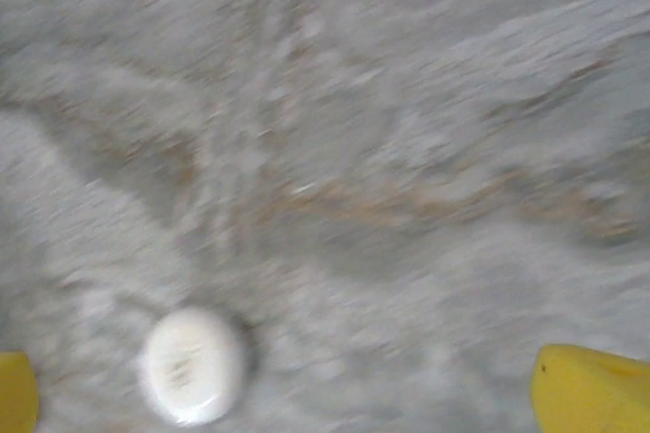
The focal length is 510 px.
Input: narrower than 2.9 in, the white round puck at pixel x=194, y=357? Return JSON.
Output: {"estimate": true}
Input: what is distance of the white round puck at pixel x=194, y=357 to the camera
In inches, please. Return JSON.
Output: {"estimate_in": 8.4}
